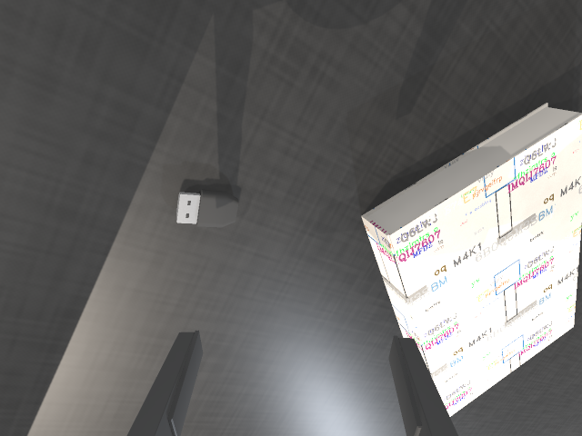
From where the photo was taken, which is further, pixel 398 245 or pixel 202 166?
pixel 398 245

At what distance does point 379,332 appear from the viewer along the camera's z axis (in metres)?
0.27

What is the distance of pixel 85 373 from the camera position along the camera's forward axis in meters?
0.19

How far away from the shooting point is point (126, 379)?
0.20 metres

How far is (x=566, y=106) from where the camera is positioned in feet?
0.79

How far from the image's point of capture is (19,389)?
6.99 inches

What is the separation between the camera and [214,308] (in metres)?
0.20

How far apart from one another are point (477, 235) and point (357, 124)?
10.1 cm

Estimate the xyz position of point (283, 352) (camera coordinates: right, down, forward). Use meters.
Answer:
(-0.005, 0.086, 0.236)

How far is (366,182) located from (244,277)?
0.09 m

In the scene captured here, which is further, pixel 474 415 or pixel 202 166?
pixel 474 415

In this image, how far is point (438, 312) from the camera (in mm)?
237

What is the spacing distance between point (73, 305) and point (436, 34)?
0.22 metres

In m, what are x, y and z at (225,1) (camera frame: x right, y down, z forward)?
(-0.026, -0.084, 0.143)

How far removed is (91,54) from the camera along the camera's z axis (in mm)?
134

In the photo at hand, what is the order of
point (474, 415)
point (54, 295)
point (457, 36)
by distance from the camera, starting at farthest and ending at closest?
point (474, 415), point (457, 36), point (54, 295)

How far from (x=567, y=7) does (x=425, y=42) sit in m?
0.10
